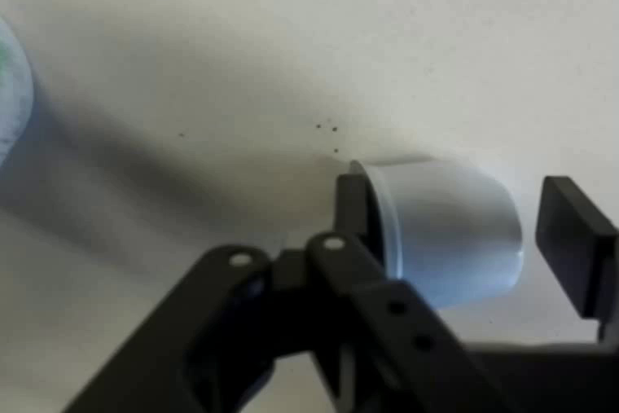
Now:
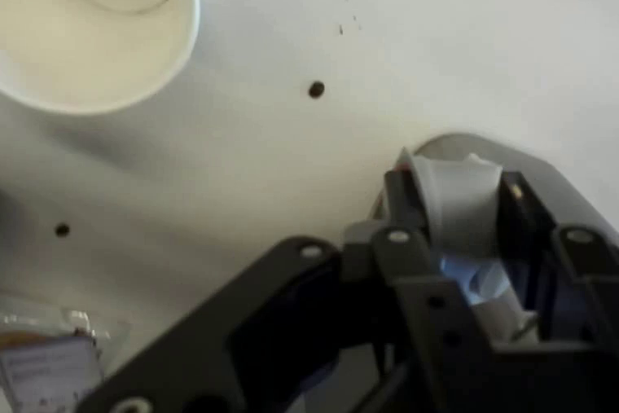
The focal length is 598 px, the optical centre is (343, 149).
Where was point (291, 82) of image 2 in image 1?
hidden
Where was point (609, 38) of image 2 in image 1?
out of view
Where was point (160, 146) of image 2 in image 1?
[14, 364]
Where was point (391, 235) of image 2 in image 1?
on the gripper
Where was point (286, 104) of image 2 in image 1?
hidden
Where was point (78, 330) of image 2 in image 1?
out of view
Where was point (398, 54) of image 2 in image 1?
hidden
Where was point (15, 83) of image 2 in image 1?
out of view
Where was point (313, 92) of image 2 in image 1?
hidden
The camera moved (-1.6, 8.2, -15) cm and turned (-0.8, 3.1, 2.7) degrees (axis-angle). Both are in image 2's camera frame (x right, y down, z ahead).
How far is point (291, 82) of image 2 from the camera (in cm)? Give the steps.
Same point in image 1: hidden, so can't triangulate
Estimated depth: about 35.4 cm
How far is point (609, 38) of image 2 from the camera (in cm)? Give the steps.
Same point in image 1: out of view, so can't triangulate
Estimated depth: about 37.0 cm
